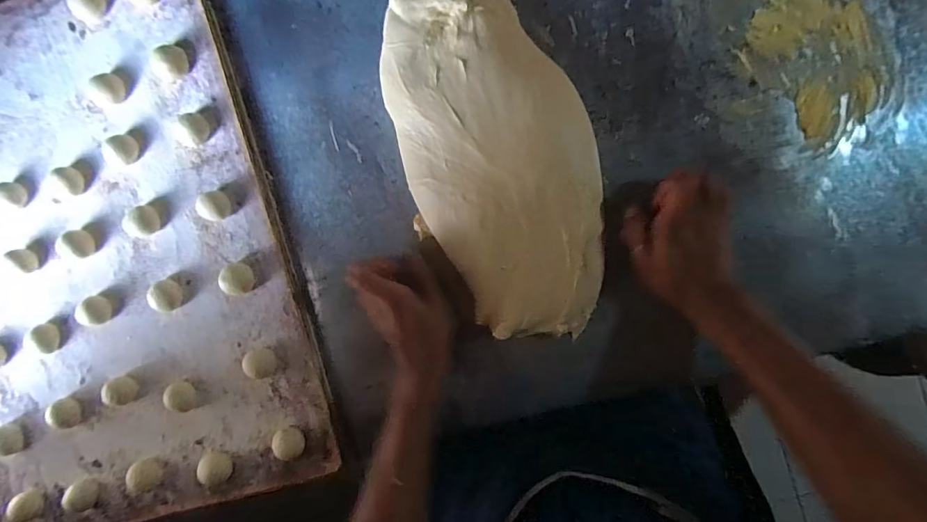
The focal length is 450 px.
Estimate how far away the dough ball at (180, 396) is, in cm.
49.3
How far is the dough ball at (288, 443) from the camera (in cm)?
47.6
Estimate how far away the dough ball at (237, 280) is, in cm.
47.4
